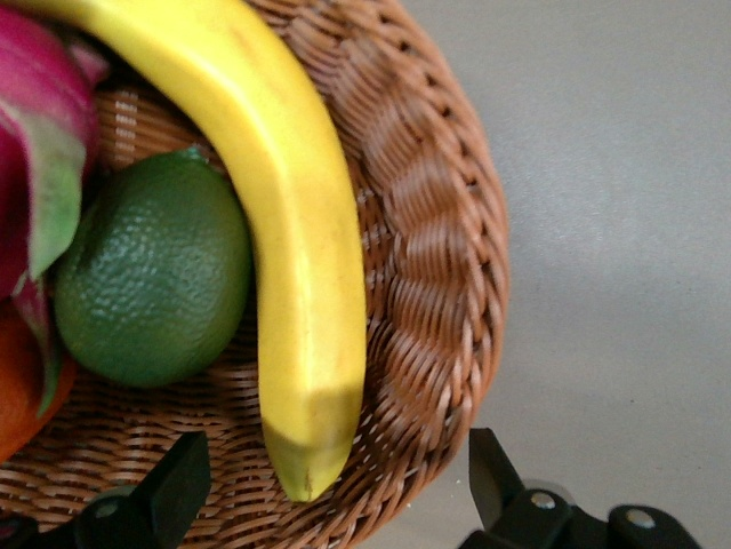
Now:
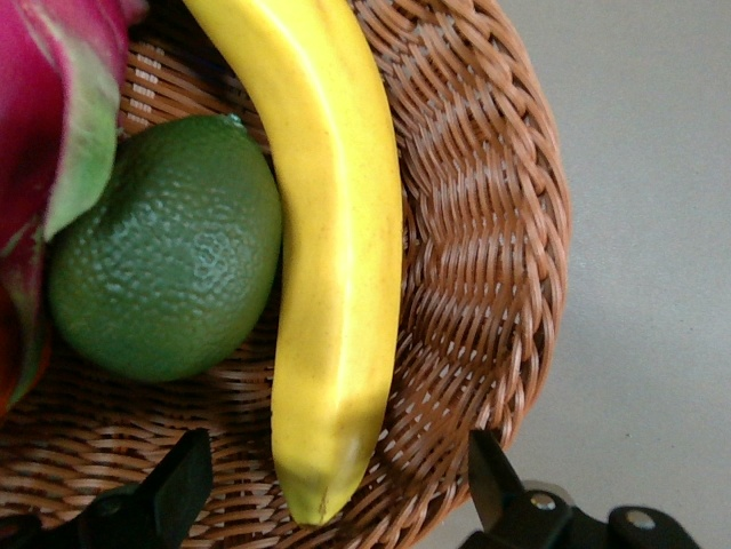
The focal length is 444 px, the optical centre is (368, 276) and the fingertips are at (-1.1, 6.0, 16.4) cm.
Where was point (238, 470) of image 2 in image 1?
[246, 458]
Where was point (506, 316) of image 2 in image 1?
[460, 299]
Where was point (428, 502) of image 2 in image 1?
[405, 478]
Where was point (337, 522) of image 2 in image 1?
[329, 499]
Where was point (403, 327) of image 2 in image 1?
[385, 316]
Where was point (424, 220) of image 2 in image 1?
[389, 215]
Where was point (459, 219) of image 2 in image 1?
[414, 212]
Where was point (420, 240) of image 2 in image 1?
[390, 234]
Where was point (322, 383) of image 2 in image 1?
[293, 376]
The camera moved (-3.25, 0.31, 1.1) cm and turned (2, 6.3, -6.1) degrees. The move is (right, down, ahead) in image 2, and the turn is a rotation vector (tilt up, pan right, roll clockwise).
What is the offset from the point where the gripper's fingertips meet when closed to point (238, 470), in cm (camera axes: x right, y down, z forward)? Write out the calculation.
Same point in image 1: (246, 458)
Lens distortion: small
Without the rotation = (246, 458) rotated by (-2, -6.3, 6.1) degrees = (168, 467)
Disparity in x = 168 - 238 = -70 px
Pixels from centre = 168 - 368 = -200 px
Depth = (focal length * move right - pixels from centre * move ahead) / disparity = (444 * (-3.25) - (-200) * 1.1) / (-70) = (-1443 - (-220)) / (-70) = -1223 / (-70) = 17.5 cm
Right of the camera = (x - centre x) * depth / focal length = (238 - 368) * 17.5 / 444 = -5.1 cm
Down from the camera = (y - centre y) * depth / focal length = (470 - 276) * 17.5 / 444 = 7.6 cm
From the fingertips = (right, down, depth) - fingertips = (-5.1, 7.6, 17.5) - (-1.1, 6.0, 16.4) = (-4.0, 1.6, 1.1) cm
Between the fingers? maybe
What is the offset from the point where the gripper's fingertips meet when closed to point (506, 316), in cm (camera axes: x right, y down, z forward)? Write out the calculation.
Same point in image 1: (460, 299)
Lens distortion: small
Without the rotation = (460, 299) rotated by (-2, -6.3, 6.1) degrees = (407, 321)
Disparity in x = 407 - 506 = -99 px
Pixels from centre = 407 - 368 = 39 px
Depth = (focal length * move right - pixels from centre * move ahead) / disparity = (444 * (-3.25) - 39 * 1.1) / (-99) = (-1443 - 42.9) / (-99) = -1485.9 / (-99) = 15.0 cm
Right of the camera = (x - centre x) * depth / focal length = (506 - 368) * 15.0 / 444 = 4.7 cm
Down from the camera = (y - centre y) * depth / focal length = (316 - 276) * 15.0 / 444 = 1.4 cm
From the fingertips = (right, down, depth) - fingertips = (4.7, 1.4, 15.0) - (-1.1, 6.0, 16.4) = (5.8, -4.6, -1.4) cm
Between the fingers? no
